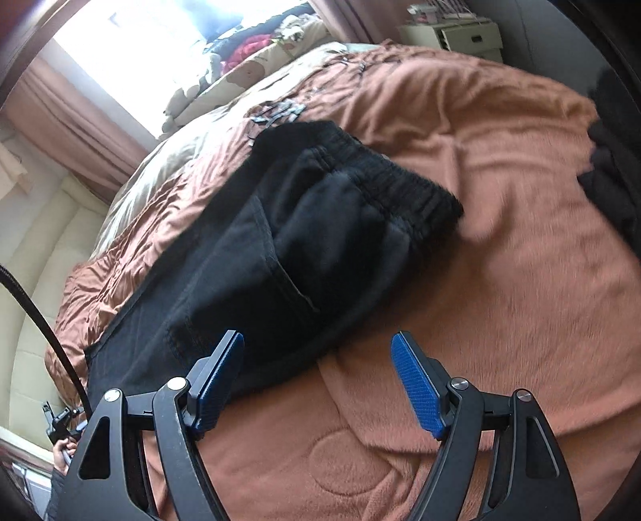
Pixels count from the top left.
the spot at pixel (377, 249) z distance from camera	168 millimeters
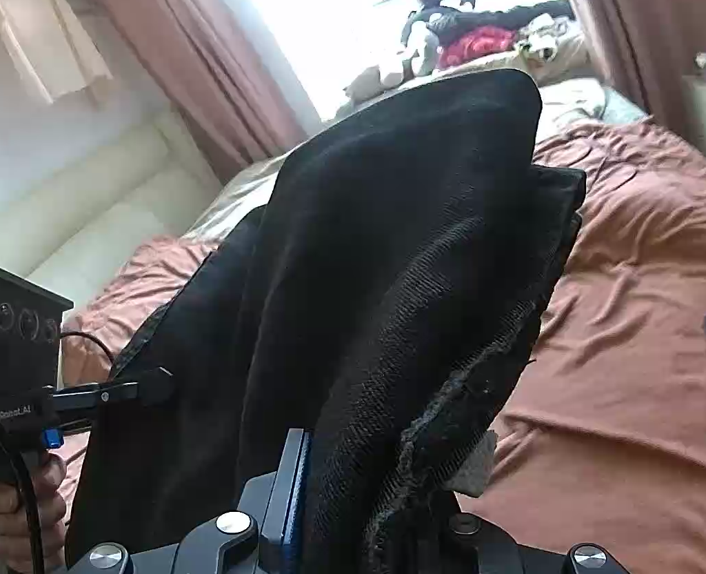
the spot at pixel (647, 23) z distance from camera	1076 millimeters
